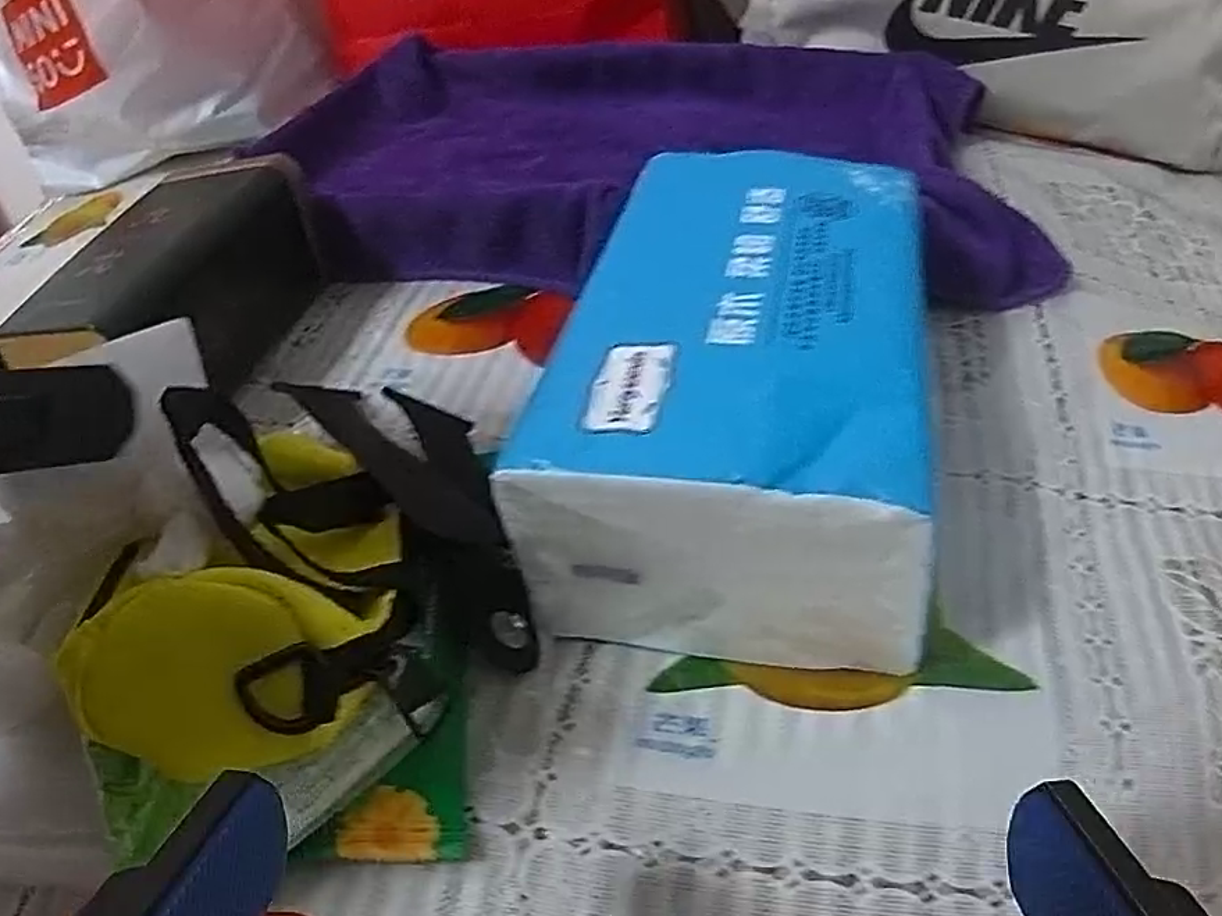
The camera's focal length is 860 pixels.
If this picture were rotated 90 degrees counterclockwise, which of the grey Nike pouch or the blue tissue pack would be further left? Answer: The grey Nike pouch
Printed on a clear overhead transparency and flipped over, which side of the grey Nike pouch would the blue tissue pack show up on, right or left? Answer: Right
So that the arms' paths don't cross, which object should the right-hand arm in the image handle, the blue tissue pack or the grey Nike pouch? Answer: The grey Nike pouch
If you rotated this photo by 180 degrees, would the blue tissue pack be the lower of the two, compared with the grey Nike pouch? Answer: No
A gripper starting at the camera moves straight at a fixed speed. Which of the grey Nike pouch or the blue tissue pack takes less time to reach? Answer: The blue tissue pack
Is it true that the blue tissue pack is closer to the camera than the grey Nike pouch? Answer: Yes
